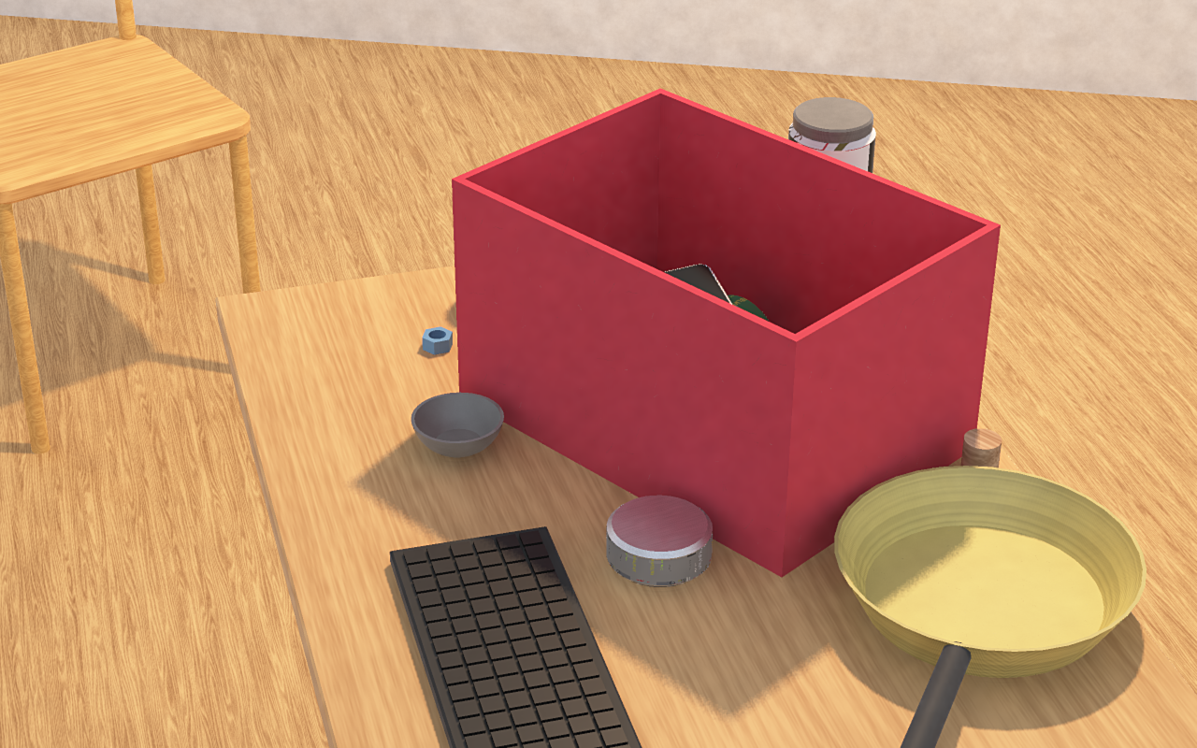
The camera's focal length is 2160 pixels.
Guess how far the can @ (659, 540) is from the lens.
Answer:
Approximately 5.6ft.
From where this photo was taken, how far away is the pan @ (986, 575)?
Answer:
Approximately 5.7ft.
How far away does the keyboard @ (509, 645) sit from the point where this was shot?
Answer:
Approximately 5.3ft.
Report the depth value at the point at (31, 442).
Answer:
Approximately 10.9ft.
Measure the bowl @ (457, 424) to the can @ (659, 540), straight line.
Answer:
Approximately 0.9ft.
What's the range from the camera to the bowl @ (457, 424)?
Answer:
Approximately 6.2ft.
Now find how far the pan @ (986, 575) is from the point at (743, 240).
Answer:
Approximately 1.4ft.
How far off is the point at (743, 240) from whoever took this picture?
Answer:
Approximately 6.5ft.
